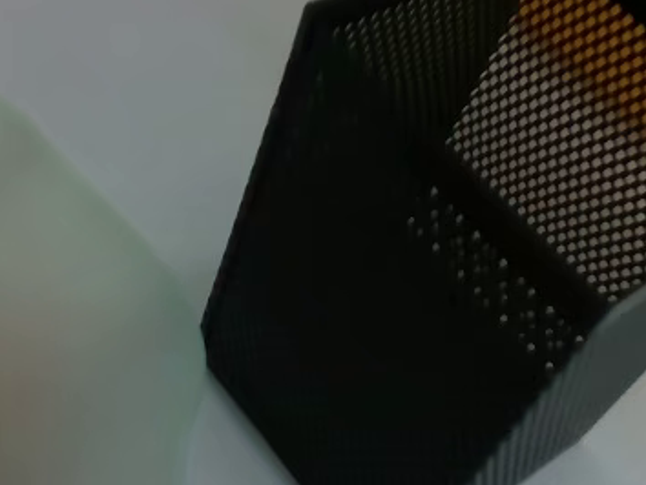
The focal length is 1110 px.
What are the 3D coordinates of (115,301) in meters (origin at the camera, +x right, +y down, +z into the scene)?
(-0.047, 0.013, 0.249)

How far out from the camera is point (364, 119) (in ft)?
0.623

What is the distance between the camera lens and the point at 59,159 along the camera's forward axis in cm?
29.9

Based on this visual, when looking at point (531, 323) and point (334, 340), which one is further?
point (334, 340)

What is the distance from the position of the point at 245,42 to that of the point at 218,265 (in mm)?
91

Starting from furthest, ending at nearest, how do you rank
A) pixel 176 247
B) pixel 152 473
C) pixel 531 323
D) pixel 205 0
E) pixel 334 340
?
pixel 205 0, pixel 176 247, pixel 152 473, pixel 334 340, pixel 531 323

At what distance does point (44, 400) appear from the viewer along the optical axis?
23.6cm

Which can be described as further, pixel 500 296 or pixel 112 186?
pixel 112 186

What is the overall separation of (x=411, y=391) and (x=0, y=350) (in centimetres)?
9.1

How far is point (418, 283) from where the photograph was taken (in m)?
0.195

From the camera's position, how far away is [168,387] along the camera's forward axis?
25.7 centimetres

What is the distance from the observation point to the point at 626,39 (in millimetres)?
231

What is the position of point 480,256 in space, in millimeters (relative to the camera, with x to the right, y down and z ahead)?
(25, 2, 182)

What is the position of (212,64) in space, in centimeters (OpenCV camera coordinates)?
(-3.4, -5.5, 33.9)

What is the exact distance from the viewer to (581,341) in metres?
0.172

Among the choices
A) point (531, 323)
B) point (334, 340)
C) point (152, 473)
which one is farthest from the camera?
point (152, 473)

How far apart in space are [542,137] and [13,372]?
128 millimetres

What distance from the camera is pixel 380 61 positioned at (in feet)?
0.721

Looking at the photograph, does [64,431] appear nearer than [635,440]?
Yes

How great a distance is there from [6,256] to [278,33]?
0.146m

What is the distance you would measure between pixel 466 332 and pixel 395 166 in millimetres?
31

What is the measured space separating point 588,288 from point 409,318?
0.128 ft

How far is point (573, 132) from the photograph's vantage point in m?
0.248
